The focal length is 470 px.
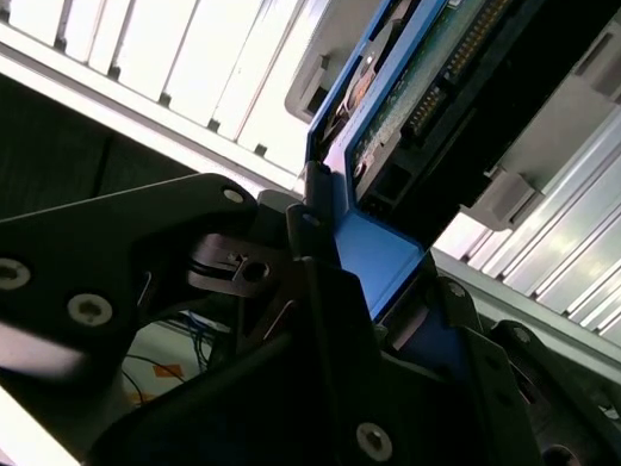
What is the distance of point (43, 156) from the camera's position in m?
1.280

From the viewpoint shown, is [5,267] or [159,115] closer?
[5,267]

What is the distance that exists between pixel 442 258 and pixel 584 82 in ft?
0.557

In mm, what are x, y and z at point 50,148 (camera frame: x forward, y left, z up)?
(1266, 690, 224)

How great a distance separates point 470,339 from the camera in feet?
0.325

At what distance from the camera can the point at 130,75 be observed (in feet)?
1.153

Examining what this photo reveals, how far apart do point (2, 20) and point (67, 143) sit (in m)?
1.016

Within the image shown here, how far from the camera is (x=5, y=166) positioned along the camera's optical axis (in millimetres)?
1303

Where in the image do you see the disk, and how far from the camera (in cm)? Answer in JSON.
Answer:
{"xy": [438, 78], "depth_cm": 11.9}

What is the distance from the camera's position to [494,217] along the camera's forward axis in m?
0.377

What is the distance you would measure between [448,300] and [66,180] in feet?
4.576

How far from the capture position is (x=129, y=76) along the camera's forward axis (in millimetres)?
352

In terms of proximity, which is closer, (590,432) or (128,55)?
(590,432)

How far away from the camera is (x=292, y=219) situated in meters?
0.116

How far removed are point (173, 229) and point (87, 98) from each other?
0.313 metres

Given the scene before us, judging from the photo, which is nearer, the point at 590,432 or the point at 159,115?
the point at 590,432

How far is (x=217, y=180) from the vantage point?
11.5cm

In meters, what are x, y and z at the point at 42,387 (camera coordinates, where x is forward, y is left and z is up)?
(0.069, 0.040, -0.023)
